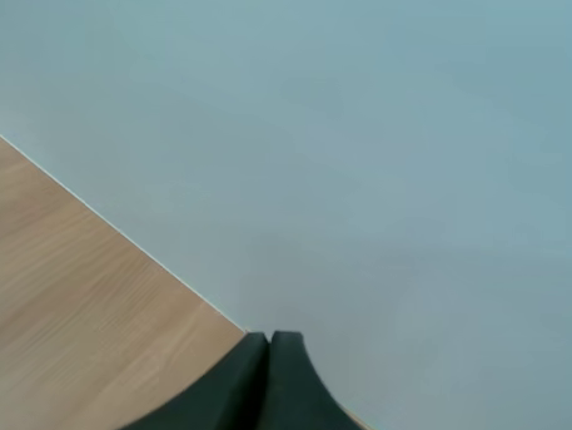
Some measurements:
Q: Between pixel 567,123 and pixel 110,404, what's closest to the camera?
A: pixel 567,123
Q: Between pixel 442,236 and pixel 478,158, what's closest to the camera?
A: pixel 478,158
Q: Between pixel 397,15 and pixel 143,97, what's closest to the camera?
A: pixel 397,15
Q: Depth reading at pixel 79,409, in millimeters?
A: about 446 millimetres
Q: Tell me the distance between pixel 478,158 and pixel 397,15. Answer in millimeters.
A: about 91 millimetres
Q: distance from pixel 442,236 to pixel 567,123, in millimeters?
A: about 108 millimetres
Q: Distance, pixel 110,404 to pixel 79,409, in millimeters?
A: about 26 millimetres
